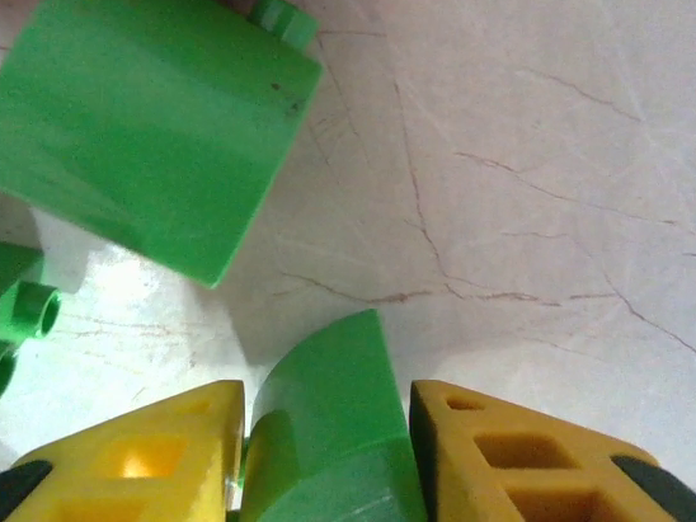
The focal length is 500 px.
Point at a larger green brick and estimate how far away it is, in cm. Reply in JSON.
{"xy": [136, 103], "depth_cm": 5.6}
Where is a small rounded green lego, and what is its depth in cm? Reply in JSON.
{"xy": [339, 419], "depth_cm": 7.7}
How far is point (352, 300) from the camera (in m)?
0.10
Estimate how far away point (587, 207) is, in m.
0.09
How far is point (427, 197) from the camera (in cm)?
9.2
